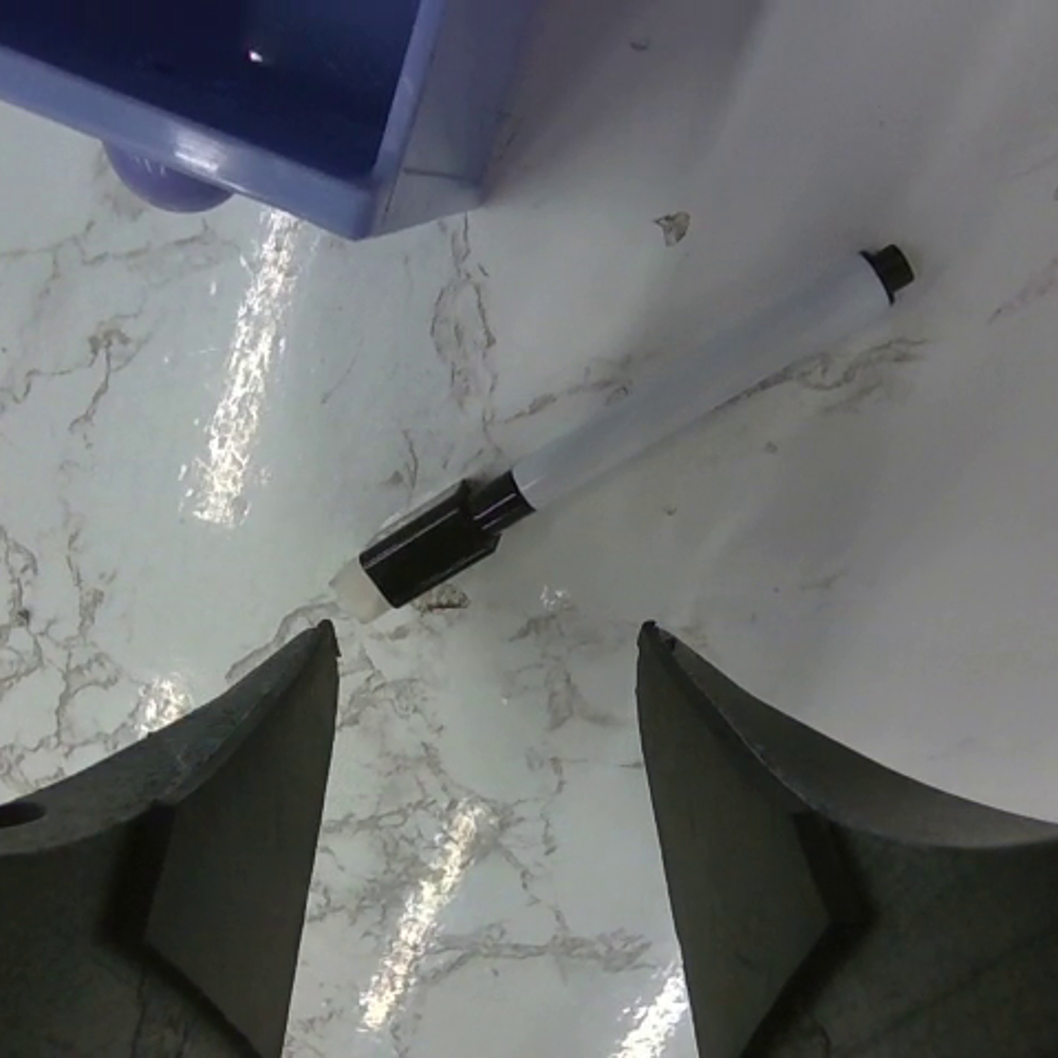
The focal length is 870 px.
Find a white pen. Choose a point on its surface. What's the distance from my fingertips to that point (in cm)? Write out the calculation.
Where the fingertips would meet: at (485, 651), depth: about 14.9 cm
White pen: at (444, 538), depth: about 15.7 cm
Forward = object depth - fingertip depth = 15.7 - 14.9 = 0.8 cm
Right of the fingertips: about -0.8 cm
Down from the fingertips: about -1.9 cm
Total distance = sqrt(forward^2 + right^2 + down^2) = sqrt(0.8^2 + (-0.8)^2 + (-1.9)^2) = 2.2 cm
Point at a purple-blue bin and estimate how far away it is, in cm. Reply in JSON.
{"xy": [364, 78], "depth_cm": 13.7}
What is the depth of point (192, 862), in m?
0.077
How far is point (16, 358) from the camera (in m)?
0.169
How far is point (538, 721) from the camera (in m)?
0.181
